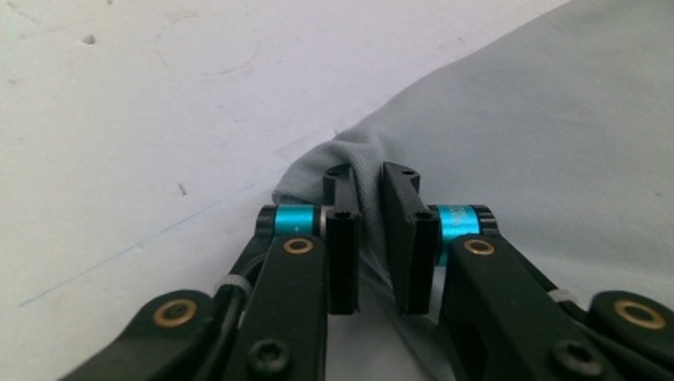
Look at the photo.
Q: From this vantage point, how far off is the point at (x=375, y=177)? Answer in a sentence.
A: The camera depth at the point at (x=375, y=177) is 10.9 centimetres.
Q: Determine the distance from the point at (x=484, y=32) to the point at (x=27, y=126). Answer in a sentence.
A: distance from the point at (x=484, y=32) to the point at (x=27, y=126) is roughly 23.2 centimetres
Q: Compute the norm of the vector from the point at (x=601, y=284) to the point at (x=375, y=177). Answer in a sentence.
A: The vector from the point at (x=601, y=284) to the point at (x=375, y=177) has a length of 7.7 centimetres.
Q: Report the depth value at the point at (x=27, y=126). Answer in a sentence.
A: The estimated depth of the point at (x=27, y=126) from the camera is 13.3 centimetres.
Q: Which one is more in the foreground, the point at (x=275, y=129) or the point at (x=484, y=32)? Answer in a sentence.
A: When the point at (x=275, y=129) and the point at (x=484, y=32) are compared by distance to the camera, the closer is the point at (x=275, y=129).
